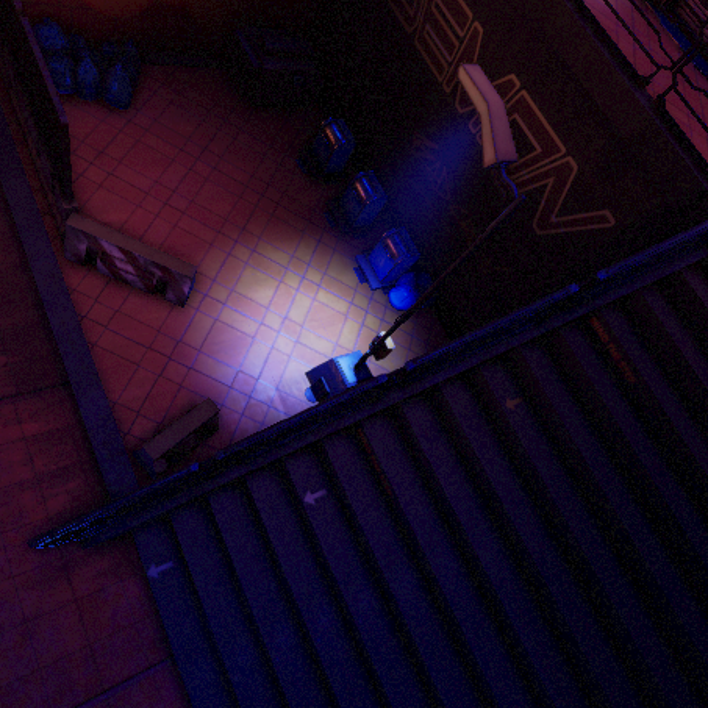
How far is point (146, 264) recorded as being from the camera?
9.66 metres

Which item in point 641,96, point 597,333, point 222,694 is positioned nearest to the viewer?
point 222,694

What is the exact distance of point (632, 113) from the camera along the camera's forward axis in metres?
9.38

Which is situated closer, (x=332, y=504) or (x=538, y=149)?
(x=332, y=504)

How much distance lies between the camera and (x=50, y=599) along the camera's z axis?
6984 millimetres

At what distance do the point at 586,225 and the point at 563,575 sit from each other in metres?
6.55

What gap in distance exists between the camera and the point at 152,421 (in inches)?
352

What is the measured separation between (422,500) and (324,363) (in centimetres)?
368

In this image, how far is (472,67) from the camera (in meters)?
6.88

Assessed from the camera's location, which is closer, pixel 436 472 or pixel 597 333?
pixel 436 472

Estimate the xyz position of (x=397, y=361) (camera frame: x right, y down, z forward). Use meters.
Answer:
(1.00, 0.24, 12.23)

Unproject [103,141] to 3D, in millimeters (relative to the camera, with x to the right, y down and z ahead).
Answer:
(-5775, -4835, 11461)

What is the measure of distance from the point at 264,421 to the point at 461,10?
966 centimetres

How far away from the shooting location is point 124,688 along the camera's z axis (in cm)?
687

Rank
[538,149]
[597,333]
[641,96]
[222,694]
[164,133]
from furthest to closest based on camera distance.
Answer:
1. [164,133]
2. [538,149]
3. [641,96]
4. [597,333]
5. [222,694]

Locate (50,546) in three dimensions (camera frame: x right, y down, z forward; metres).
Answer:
(-4.58, 2.90, 6.93)

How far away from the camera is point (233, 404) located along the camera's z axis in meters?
9.82

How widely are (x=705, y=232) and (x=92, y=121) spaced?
1227cm

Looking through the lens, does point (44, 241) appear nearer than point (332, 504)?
No

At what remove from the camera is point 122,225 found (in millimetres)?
10626

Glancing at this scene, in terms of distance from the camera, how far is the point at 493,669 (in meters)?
7.16

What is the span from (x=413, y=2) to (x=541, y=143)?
4.92 m

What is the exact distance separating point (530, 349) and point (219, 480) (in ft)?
18.1
